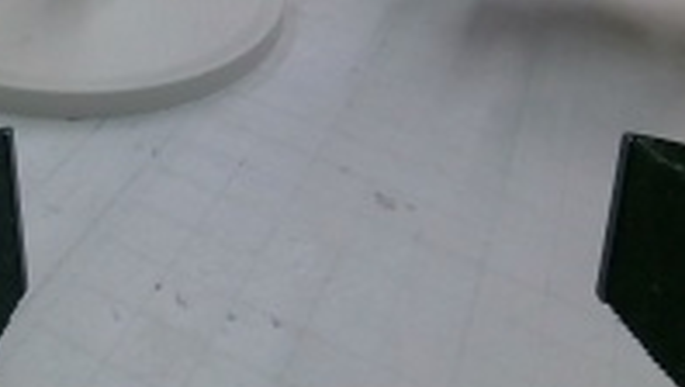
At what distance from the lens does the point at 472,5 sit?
0.42m

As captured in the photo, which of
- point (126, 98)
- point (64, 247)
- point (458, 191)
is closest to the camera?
point (64, 247)

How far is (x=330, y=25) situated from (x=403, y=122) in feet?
0.24

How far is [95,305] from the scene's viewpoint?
0.23 m

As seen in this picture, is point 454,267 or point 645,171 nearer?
point 645,171

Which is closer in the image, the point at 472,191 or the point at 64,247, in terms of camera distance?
the point at 64,247

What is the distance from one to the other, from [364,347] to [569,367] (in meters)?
0.07

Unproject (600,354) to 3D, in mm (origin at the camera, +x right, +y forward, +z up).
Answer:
(83, 266, -52)

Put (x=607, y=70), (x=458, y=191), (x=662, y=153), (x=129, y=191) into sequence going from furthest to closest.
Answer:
(x=607, y=70) > (x=458, y=191) > (x=129, y=191) > (x=662, y=153)

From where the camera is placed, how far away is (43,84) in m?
0.27

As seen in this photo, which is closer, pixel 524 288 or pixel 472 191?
pixel 524 288

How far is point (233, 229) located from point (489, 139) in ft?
0.43

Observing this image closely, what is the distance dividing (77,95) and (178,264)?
0.08 meters

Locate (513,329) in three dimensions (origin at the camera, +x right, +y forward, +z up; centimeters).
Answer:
(5.5, 26.3, -4.5)

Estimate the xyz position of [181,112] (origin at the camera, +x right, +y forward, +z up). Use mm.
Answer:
(-66, 298, 33)

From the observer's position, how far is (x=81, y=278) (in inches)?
9.07

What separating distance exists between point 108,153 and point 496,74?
0.20 m

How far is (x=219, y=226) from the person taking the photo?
261 mm

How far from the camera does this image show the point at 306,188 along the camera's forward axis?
0.28 metres

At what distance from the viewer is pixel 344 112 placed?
0.32 metres

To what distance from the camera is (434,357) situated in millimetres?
246

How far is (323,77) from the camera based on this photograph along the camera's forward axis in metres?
0.34

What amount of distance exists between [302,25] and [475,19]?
0.10m
